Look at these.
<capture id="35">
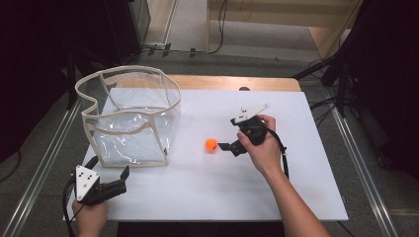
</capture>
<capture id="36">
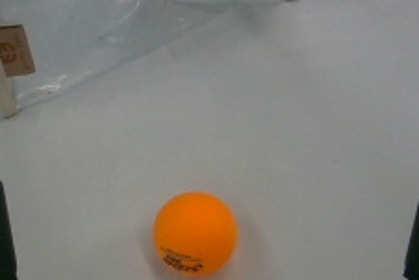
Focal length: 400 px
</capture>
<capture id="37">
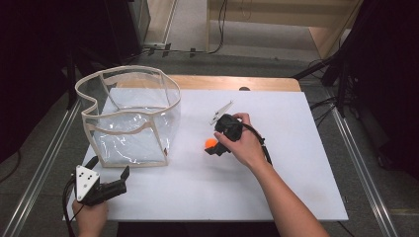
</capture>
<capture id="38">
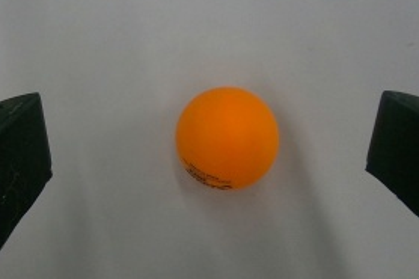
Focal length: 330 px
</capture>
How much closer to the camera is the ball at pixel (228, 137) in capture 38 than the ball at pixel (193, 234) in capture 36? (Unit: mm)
63 millimeters

